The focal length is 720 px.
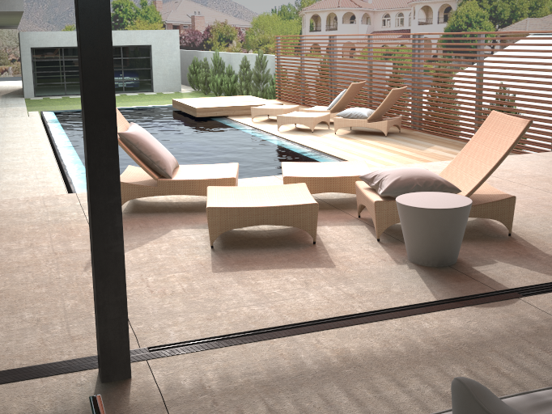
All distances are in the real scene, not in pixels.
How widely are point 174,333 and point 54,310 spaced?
2.50ft

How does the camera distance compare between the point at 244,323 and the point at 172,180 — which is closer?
the point at 244,323

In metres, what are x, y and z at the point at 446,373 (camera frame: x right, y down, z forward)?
(0.72, 0.70, 3.06)

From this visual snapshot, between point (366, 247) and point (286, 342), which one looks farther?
point (366, 247)

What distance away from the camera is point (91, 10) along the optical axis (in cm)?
269

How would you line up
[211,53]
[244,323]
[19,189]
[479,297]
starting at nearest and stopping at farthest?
[244,323] < [479,297] < [19,189] < [211,53]

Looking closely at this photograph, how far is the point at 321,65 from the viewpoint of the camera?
16.4 metres

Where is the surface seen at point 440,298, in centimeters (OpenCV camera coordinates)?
(90, 50, 396)

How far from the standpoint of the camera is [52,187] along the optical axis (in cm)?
850

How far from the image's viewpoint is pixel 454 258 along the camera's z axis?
451cm

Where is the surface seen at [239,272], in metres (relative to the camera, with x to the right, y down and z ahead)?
(-0.23, 0.40, 4.46)

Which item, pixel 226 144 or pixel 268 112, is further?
pixel 268 112

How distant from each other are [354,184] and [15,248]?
8.74 feet

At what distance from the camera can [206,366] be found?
10.4ft

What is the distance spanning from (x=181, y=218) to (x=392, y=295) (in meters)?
2.28

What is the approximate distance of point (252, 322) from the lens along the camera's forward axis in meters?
3.69

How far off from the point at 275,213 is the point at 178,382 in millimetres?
2059

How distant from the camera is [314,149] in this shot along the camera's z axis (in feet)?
36.3

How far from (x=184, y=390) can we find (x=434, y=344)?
117cm

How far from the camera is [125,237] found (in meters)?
5.26

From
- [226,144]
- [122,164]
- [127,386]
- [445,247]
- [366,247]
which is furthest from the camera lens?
[226,144]

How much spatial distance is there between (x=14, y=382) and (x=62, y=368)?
203 millimetres

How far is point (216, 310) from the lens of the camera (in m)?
3.84
